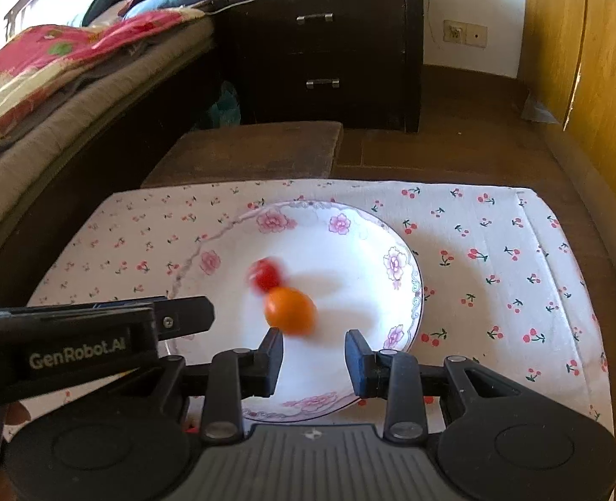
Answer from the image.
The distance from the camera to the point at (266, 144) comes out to 42 centimetres.
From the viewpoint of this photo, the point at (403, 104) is 80 centimetres away.
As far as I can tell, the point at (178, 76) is 60 centimetres from the camera.
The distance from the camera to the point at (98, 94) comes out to 39 centimetres.
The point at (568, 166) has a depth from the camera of 66 centimetres.
